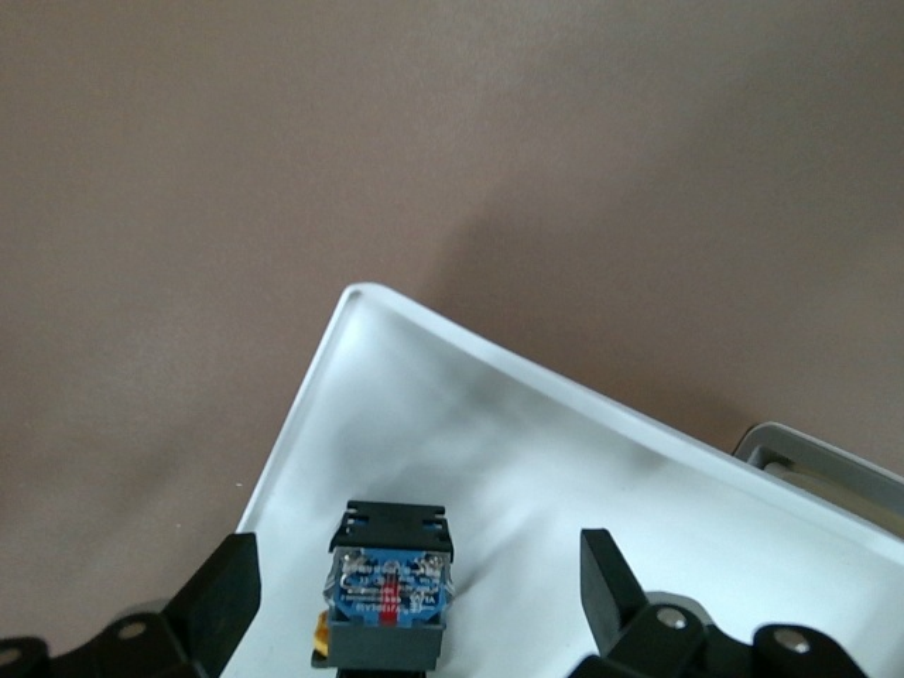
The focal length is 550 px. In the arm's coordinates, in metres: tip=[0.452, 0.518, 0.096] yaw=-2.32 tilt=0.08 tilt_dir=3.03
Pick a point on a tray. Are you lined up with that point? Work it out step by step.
Tray: at (468, 410)
Going straight down, the gripper lands at: (420, 473)
Offset right in the image ≈ 0.019 m
Offset up in the image ≈ 0.027 m
Image right, in the arm's axes = (cos(yaw), sin(yaw)) = (cos(-2.32), sin(-2.32)) = (-0.681, -0.732)
Image up, in the arm's axes = (-sin(yaw), cos(yaw)) = (0.732, -0.681)
Move = offset right × image right + offset up × image up = 0.019 × (-0.681, -0.732) + 0.027 × (0.732, -0.681) = (0.007, -0.032) m
Target = tip + move = (0.452, 0.518) + (0.007, -0.032) = (0.459, 0.486) m
Length of the move = √(0.007² + (-0.032)²) = 0.033 m
Lined up (within 0.02 m)? 0.033 ≥ 0.02, so no
